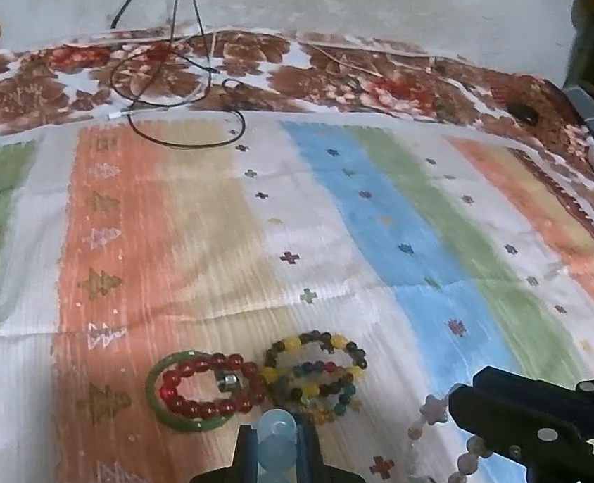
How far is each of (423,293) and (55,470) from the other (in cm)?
37.3

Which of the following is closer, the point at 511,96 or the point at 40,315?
the point at 40,315

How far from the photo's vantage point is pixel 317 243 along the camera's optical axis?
0.470 meters

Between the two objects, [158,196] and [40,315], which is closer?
[40,315]

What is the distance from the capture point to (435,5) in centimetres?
99.4

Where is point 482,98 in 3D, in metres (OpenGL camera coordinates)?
(0.468, 0.385, -1.002)

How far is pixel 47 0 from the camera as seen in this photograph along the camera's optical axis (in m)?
0.747

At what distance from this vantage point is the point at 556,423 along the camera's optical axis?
0.370 feet

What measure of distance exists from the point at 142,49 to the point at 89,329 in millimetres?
727

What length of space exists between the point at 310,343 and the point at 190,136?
0.389 m

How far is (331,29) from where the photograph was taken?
992 mm

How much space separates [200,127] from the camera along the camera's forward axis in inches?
25.37

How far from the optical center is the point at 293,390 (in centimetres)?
32.2

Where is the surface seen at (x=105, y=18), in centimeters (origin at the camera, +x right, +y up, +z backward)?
(-41.4, 53.3, -82.8)

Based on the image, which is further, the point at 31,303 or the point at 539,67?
the point at 539,67

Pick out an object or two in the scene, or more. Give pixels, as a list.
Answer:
- seemingly pinkish beaded strand [438, 455]

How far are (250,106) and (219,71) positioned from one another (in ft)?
0.476

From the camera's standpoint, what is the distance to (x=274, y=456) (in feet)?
0.347
